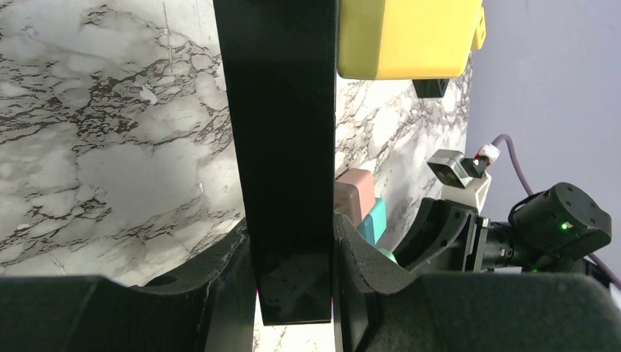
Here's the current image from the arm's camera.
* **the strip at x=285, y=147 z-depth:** 95 millimeters
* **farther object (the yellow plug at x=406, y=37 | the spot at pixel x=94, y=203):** the spot at pixel x=94, y=203
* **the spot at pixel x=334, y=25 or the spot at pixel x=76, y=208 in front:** the spot at pixel x=334, y=25
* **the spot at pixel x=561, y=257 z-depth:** 346 millimeters
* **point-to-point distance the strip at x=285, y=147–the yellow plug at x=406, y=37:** 49 millimeters
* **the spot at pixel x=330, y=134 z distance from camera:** 94 millimeters
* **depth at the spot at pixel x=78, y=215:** 138 millimeters
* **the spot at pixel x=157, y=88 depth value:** 156 millimeters
